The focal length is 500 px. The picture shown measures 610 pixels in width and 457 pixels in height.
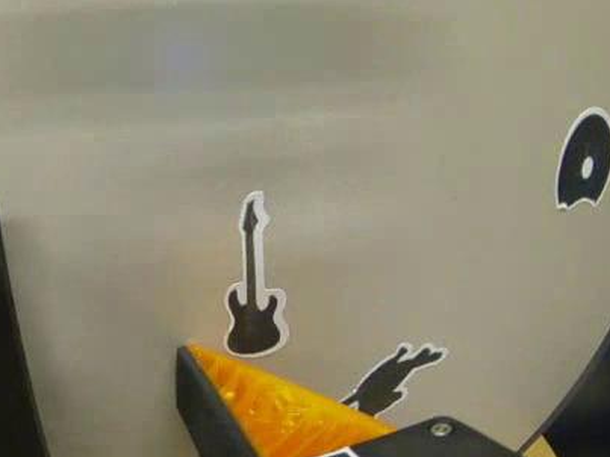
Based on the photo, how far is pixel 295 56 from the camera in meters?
0.12

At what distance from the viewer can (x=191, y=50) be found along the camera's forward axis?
0.11 m

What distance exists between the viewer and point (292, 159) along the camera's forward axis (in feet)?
0.42

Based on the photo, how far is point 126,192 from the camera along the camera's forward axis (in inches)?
4.49

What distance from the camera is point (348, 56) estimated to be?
0.13 metres
